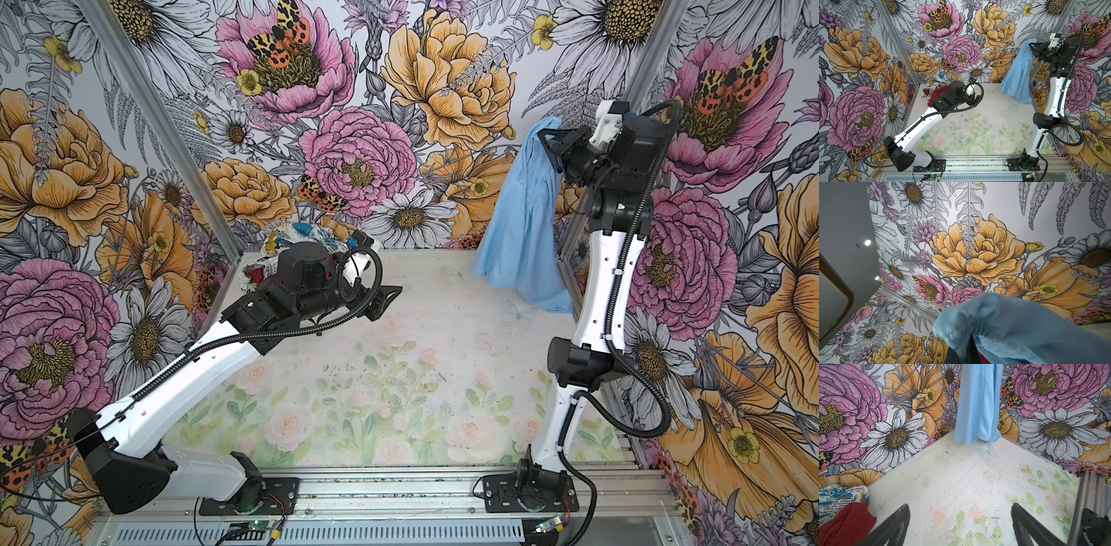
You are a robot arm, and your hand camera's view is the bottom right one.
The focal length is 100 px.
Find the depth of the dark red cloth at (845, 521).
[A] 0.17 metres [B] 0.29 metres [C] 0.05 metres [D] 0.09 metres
[B]
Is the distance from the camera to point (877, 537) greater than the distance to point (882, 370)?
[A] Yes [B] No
[B]
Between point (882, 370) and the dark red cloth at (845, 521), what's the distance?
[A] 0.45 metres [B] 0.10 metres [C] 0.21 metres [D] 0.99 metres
[A]
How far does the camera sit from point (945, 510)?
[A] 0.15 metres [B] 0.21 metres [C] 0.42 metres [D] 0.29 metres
[C]
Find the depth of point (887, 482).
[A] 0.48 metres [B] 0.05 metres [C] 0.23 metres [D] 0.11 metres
[A]
